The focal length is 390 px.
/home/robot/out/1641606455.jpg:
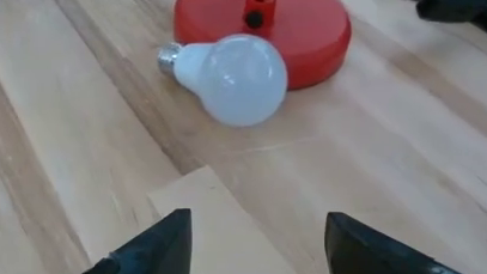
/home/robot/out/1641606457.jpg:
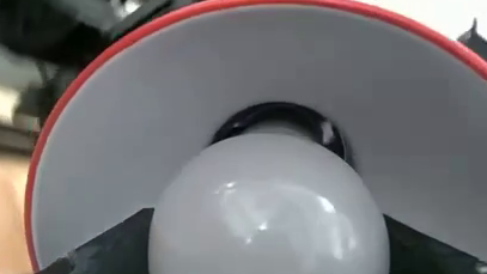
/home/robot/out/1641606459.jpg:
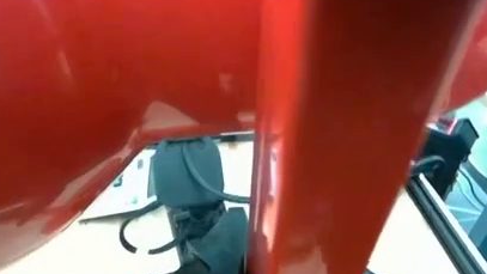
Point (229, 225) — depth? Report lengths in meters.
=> I'd say 0.092 m.
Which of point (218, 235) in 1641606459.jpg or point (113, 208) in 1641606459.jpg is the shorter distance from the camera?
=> I'd say point (218, 235) in 1641606459.jpg.
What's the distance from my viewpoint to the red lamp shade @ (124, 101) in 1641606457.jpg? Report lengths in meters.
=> I'd estimate 0.109 m.
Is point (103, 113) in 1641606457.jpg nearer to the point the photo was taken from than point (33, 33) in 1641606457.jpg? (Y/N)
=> Y.
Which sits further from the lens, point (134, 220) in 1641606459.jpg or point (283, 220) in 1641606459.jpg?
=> It would be point (134, 220) in 1641606459.jpg.
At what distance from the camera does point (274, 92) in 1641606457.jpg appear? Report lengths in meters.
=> It's about 0.115 m away.
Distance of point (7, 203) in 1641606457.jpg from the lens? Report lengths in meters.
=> I'd say 0.565 m.
